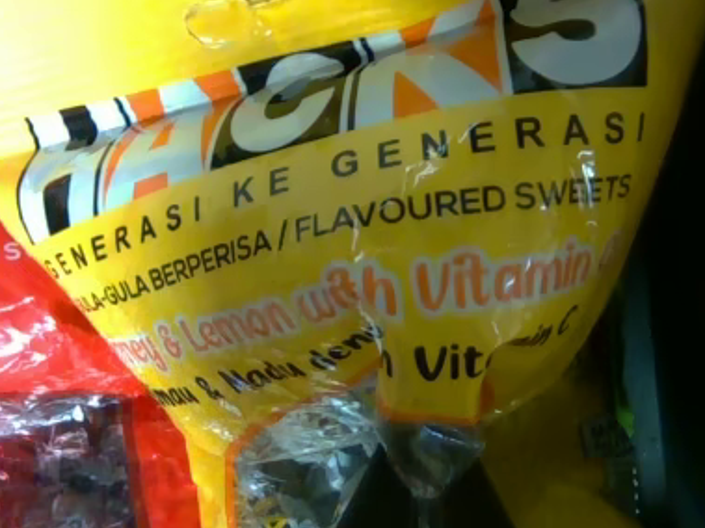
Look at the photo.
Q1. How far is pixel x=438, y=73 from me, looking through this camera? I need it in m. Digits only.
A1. 0.067

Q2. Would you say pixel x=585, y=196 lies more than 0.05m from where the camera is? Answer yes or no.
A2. yes

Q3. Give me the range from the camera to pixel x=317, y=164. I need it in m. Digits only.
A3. 0.070

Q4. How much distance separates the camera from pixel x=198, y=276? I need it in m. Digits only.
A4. 0.077

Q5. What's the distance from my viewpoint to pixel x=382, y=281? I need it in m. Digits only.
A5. 0.067

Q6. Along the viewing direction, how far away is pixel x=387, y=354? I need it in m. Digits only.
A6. 0.070

